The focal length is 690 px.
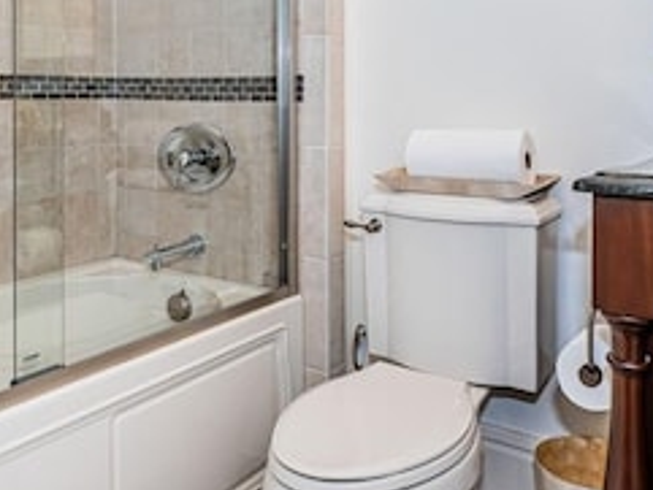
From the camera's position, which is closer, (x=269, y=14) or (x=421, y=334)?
(x=421, y=334)

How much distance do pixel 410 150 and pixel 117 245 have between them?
2.99 feet

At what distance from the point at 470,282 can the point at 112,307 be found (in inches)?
33.3

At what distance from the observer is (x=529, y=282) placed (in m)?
1.45

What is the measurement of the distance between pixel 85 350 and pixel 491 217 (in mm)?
894

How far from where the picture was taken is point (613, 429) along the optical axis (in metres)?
1.12

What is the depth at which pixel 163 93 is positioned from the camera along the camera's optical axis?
6.51ft

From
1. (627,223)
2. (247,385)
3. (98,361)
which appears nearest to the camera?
(627,223)

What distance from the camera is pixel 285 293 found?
194 cm

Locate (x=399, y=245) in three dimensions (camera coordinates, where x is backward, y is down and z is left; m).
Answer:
(-1.58, -0.01, -0.17)

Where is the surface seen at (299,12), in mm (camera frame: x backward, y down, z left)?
(-1860, -660, 75)

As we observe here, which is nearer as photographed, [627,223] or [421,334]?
[627,223]

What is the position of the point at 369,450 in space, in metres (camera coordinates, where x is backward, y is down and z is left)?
(-1.22, 0.34, -0.08)

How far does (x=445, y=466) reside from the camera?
4.02 feet

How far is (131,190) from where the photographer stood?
6.67 feet

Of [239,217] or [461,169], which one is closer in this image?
[461,169]

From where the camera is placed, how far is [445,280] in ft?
5.03

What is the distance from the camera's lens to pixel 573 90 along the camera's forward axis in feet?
5.03

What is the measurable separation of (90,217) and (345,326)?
0.78 metres

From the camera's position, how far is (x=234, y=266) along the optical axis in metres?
1.92

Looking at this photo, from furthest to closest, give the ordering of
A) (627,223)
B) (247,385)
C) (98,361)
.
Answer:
1. (247,385)
2. (98,361)
3. (627,223)

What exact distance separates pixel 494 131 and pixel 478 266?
304mm

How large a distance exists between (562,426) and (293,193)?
903 mm
